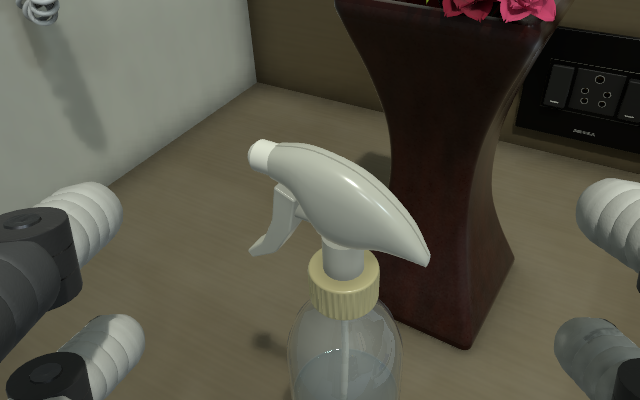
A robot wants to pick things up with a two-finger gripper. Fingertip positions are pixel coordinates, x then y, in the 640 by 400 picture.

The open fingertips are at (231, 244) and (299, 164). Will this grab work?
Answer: Yes

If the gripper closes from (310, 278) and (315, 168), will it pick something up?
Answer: Yes

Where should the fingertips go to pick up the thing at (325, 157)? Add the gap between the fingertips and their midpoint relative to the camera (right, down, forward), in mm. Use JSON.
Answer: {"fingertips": [[304, 266], [404, 199]], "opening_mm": 56, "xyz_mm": [15, 12, 216]}

